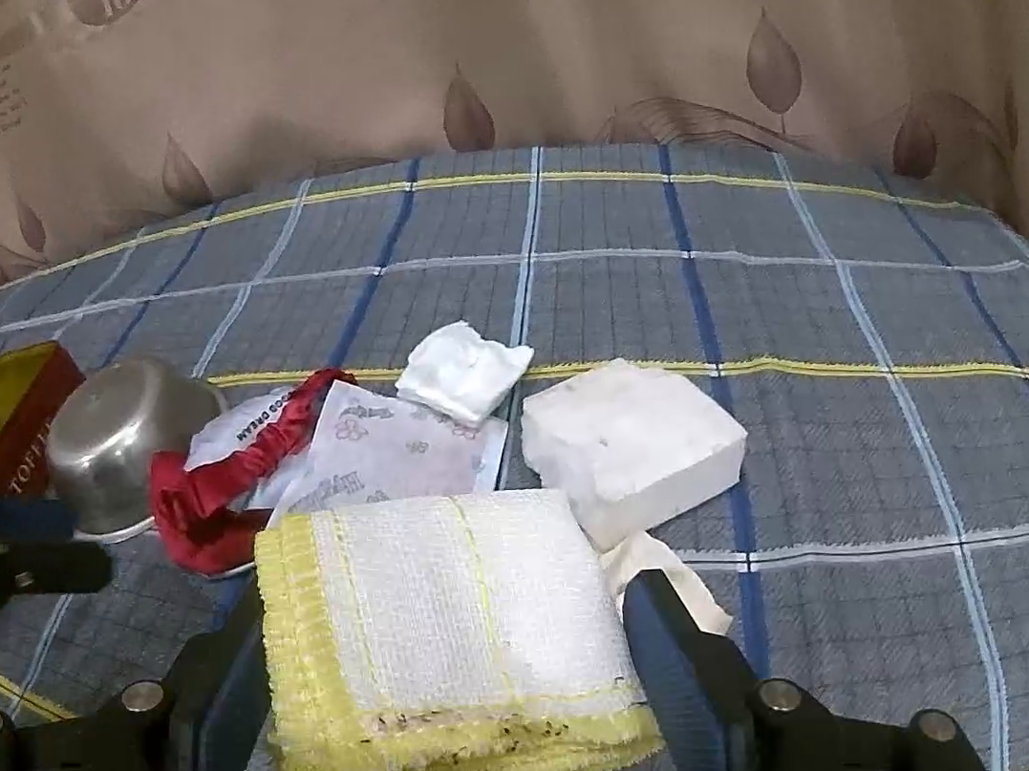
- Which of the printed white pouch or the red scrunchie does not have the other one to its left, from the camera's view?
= the red scrunchie
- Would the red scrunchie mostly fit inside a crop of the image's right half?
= no
